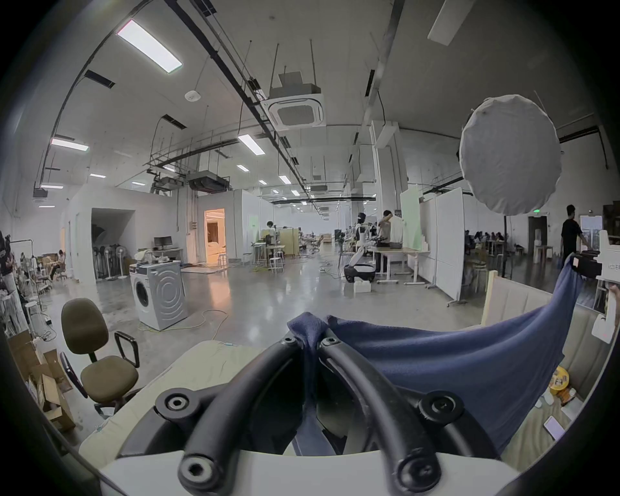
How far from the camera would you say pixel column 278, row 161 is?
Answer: The estimated depth of pixel column 278, row 161 from the camera is 694.2 cm.
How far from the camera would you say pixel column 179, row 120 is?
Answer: The estimated depth of pixel column 179, row 120 from the camera is 407.1 cm.
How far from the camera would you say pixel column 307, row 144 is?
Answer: The estimated depth of pixel column 307, row 144 from the camera is 691.7 cm.
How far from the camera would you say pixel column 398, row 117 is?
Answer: The estimated depth of pixel column 398, row 117 from the camera is 466.6 cm.
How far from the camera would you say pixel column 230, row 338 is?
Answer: The estimated depth of pixel column 230, row 338 from the camera is 184.3 cm.
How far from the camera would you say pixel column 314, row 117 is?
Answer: The estimated depth of pixel column 314, row 117 from the camera is 277.0 cm.
